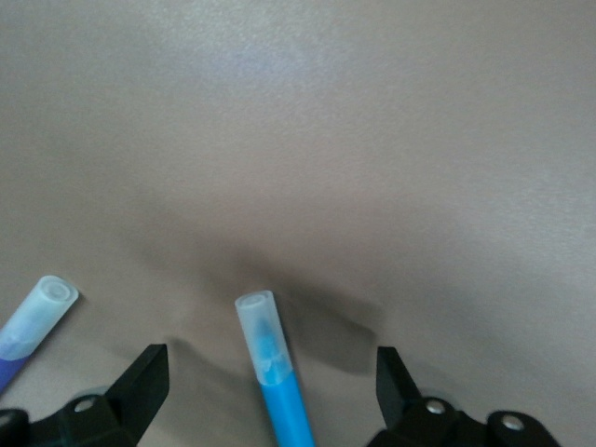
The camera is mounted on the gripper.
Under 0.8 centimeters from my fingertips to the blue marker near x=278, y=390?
Nope.

